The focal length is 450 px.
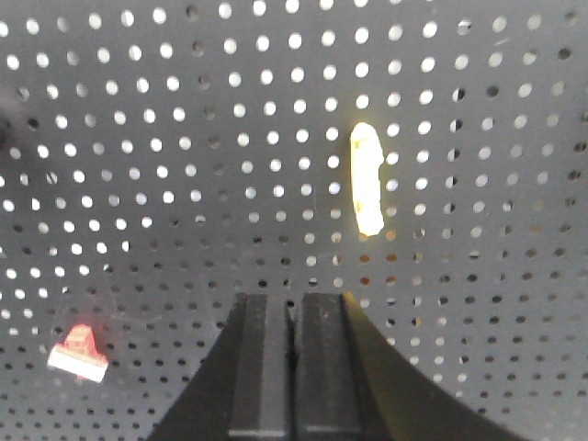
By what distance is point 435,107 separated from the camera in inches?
9.21

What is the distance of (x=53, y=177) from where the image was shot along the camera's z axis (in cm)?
26.4

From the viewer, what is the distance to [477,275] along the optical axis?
27.7cm

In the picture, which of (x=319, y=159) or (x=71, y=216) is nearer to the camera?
(x=319, y=159)

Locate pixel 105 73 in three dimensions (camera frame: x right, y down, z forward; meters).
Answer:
(-0.096, -0.068, 0.236)

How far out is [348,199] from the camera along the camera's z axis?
0.257 metres

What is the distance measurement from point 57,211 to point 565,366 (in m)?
0.341

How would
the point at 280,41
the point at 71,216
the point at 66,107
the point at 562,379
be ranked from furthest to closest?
the point at 562,379 → the point at 71,216 → the point at 66,107 → the point at 280,41

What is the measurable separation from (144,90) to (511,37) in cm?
18.3

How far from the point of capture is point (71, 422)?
0.365m

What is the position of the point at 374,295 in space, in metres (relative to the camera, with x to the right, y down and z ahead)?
(0.052, 0.056, 0.284)

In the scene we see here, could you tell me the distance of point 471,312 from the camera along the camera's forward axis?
0.951ft

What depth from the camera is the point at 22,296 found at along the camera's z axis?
309 mm

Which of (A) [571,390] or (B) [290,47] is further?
(A) [571,390]

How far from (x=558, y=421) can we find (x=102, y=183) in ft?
1.156

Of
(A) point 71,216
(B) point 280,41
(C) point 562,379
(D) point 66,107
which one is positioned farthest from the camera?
(C) point 562,379

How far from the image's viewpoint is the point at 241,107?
9.40 inches

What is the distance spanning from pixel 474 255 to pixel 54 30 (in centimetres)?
26.0

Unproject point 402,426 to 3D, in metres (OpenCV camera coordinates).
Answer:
(0.015, 0.031, 0.064)

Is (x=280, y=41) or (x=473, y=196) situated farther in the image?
(x=473, y=196)

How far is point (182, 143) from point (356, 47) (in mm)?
105

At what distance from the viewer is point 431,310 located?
0.290 meters

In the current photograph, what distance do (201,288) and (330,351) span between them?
218mm
